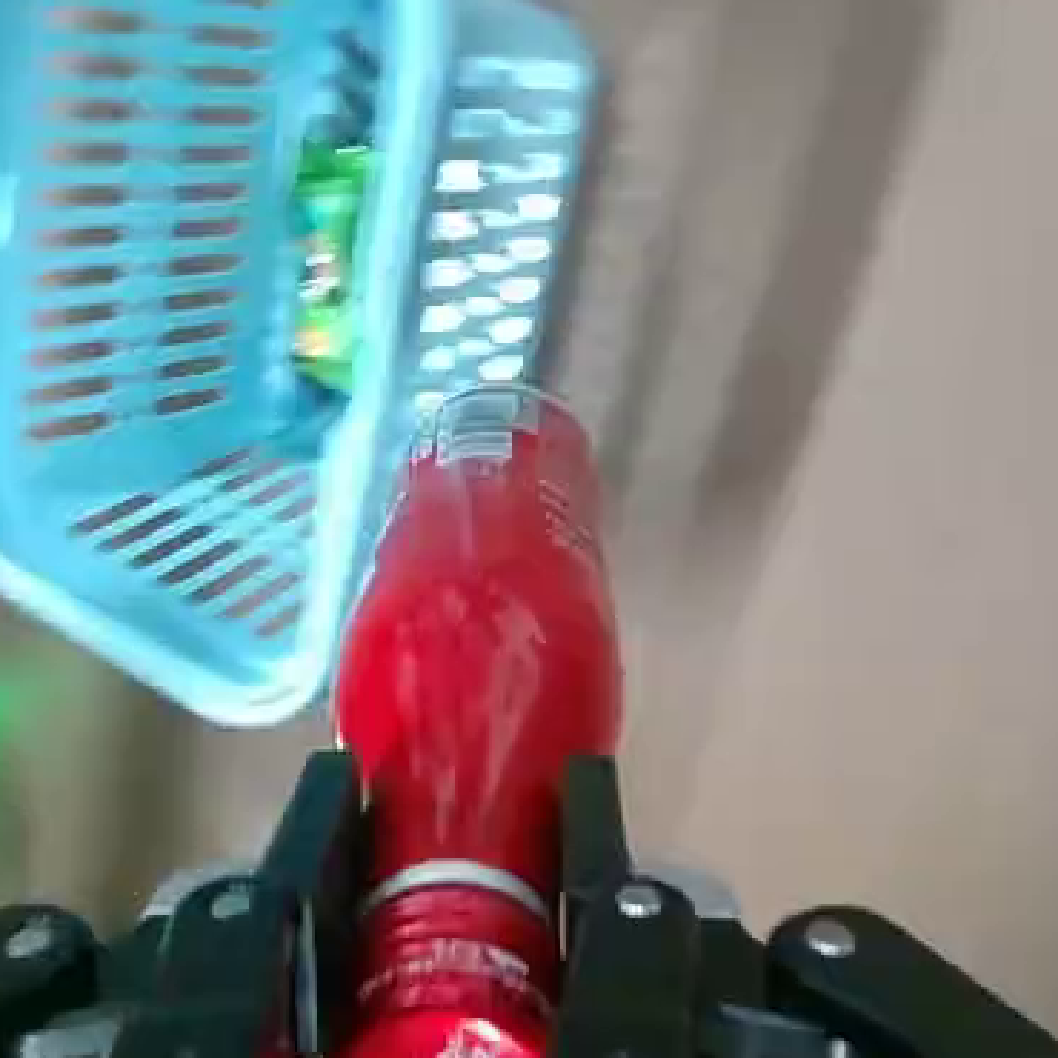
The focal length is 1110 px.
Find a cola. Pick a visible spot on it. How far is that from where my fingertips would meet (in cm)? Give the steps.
Where the fingertips would meet: at (466, 804), depth ≈ 15.6 cm
Cola: at (476, 670), depth ≈ 16.7 cm
Ahead = object depth − fingertip depth = 16.7 − 15.6 = 1.1 cm
Right of the fingertips ≈ 0.1 cm
Down from the fingertips ≈ -1.6 cm
Straight-line distance = √(ahead² + right² + down²) = √(1.1² + 0.1² + (-1.6)²) = 1.9 cm
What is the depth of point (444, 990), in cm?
12.1
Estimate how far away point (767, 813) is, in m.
0.537
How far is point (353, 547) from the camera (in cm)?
39.3
